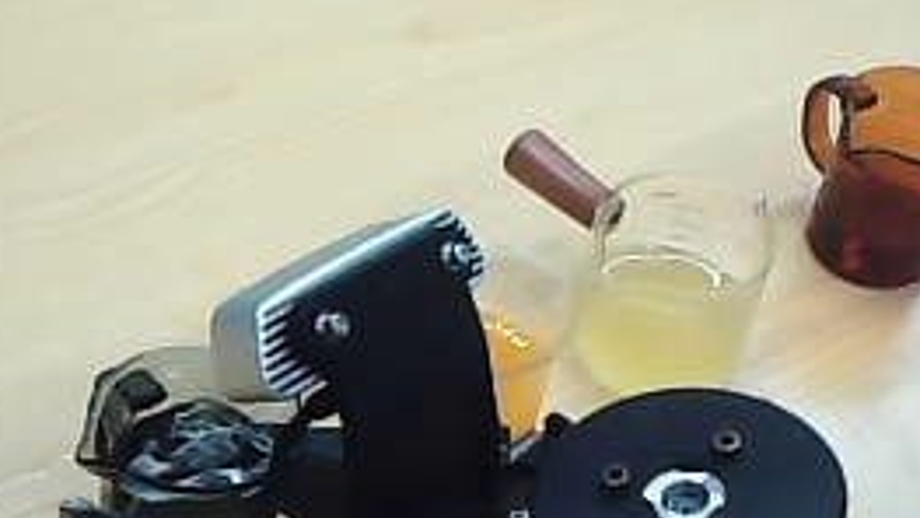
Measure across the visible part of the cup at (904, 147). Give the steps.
Physical span ≈ 8.0 cm
Edge pixels: (904, 68), (904, 285)
Span in pixels = 285 - 68 = 217 px
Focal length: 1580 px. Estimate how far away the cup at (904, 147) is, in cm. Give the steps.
Depth = focal length · physical span / span in pixels = 1580 · 8.0 / 217 = 58.2 cm
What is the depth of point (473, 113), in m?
0.638
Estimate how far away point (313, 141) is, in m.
0.616
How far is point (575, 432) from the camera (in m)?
0.338
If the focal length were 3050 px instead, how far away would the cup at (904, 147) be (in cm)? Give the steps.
Depth = focal length · physical span / span in pixels = 3050 · 8.0 / 217 = 112.4 cm
